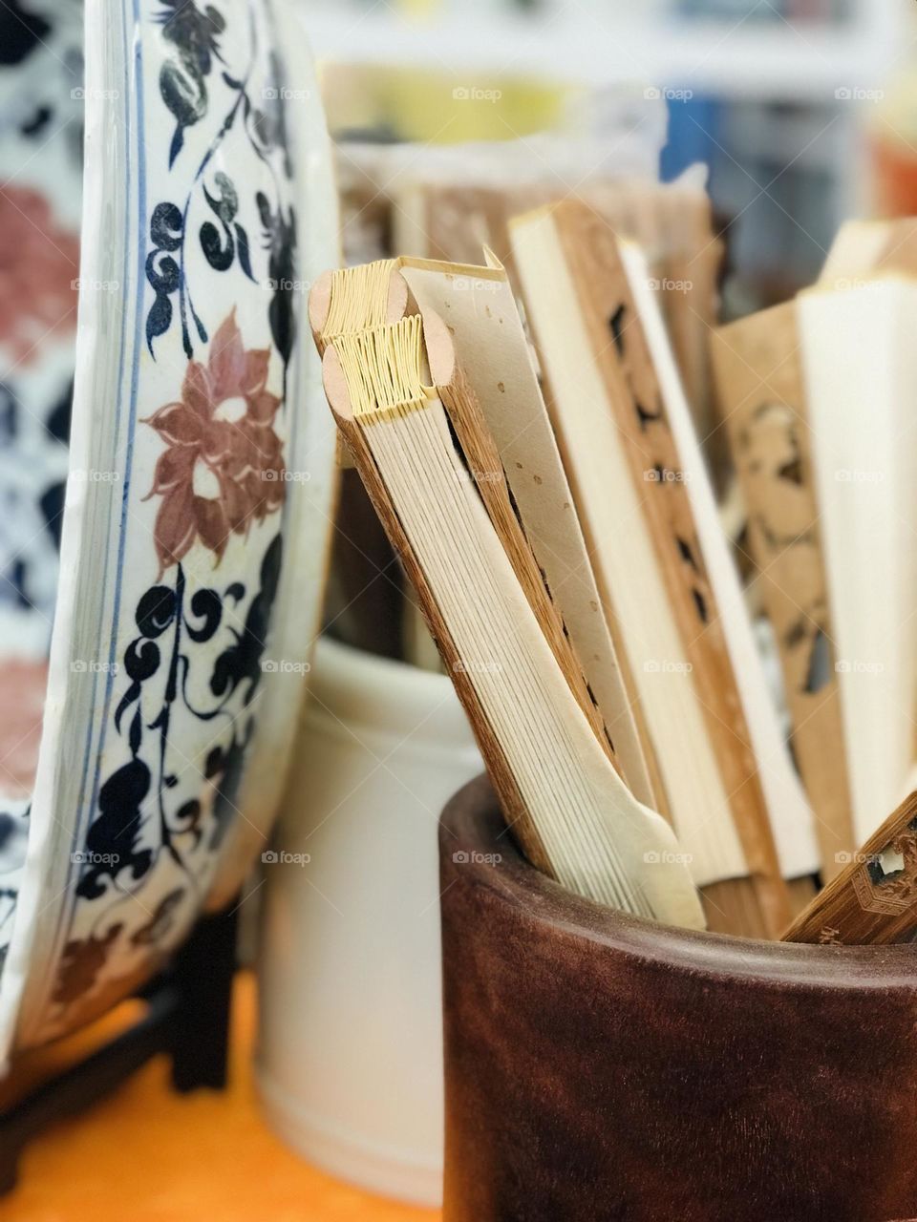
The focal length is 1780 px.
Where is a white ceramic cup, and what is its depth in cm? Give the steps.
Location: (359, 923)
Endpoints: (350, 1177), (374, 659)
Apparent size = √((374 − 350)² + (1177 − 659)²) = 519 px
Physical size ≈ 15.4 cm
Depth = focal length × physical size ÷ apparent size = 1780 × 15.4 ÷ 519 = 52.8 cm
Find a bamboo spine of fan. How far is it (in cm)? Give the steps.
Location: (499, 638)
Endpoints: (348, 340), (636, 912)
Apparent size = √((636 − 348)² + (912 − 340)²) = 640 px
Physical size ≈ 14.1 cm
Depth = focal length × physical size ÷ apparent size = 1780 × 14.1 ÷ 640 = 39.2 cm
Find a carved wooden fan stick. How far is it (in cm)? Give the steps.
Location: (653, 557)
Endpoints: (555, 208), (757, 935)
Apparent size = √((757 − 555)² + (935 − 208)²) = 755 px
Physical size ≈ 20.2 cm
Depth = focal length × physical size ÷ apparent size = 1780 × 20.2 ÷ 755 = 47.6 cm
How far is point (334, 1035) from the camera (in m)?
0.534
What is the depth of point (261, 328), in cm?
46.8
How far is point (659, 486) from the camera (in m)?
0.481
